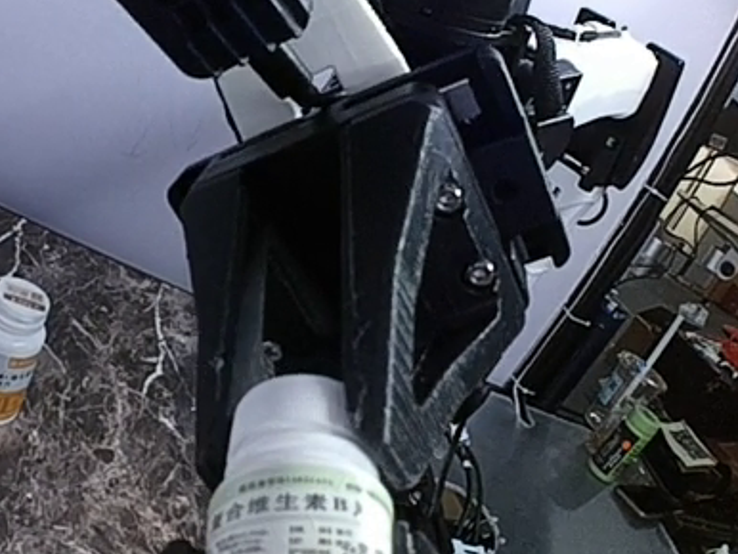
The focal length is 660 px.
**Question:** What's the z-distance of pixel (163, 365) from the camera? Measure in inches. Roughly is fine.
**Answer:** I'd say 23 inches.

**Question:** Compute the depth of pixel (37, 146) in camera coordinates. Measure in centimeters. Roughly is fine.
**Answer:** It's about 69 centimeters away.

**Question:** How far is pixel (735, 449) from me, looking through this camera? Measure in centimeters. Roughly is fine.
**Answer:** It's roughly 317 centimeters from the lens.

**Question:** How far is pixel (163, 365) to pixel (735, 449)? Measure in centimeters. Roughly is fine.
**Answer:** Just about 352 centimeters.

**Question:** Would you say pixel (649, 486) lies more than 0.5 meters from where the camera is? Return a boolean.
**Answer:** True

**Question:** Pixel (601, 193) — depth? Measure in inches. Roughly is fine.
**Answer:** Approximately 21 inches.

